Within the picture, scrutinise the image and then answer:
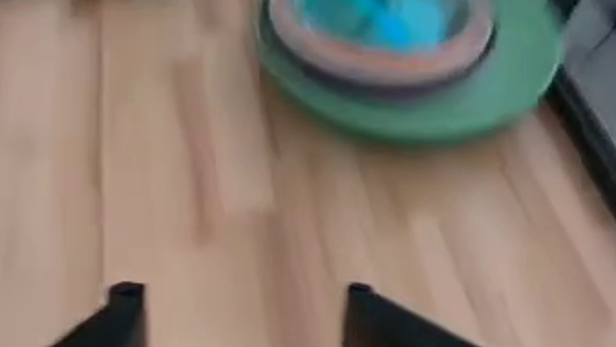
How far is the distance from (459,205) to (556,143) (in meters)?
0.112

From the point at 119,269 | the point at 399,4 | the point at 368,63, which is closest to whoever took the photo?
the point at 119,269

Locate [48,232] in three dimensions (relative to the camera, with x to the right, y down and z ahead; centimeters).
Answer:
(-19.9, 4.5, 42.8)

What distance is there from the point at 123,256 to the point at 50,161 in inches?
4.56

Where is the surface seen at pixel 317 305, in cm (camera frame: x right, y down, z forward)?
(0.5, 9.3, 42.0)

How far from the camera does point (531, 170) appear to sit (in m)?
0.516

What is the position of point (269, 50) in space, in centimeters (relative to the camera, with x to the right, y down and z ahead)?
(-3.5, -10.5, 51.6)

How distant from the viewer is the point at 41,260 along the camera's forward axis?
41.3 centimetres

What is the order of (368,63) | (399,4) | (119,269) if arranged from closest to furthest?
(119,269)
(368,63)
(399,4)

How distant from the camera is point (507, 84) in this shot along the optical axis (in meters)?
0.518

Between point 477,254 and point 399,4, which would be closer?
point 477,254

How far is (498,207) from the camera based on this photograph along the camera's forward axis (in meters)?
0.490

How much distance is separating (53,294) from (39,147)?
0.144 m

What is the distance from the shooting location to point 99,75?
20.98 inches

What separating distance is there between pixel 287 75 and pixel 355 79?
0.181 ft

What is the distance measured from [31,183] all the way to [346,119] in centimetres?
25.8

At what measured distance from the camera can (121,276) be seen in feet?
1.357

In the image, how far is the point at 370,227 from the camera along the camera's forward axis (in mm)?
465

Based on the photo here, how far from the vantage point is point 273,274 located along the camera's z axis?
43.0 centimetres

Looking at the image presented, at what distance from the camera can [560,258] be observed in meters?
0.468

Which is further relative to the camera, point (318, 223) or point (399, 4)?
point (399, 4)

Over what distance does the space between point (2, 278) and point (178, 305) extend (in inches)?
5.22
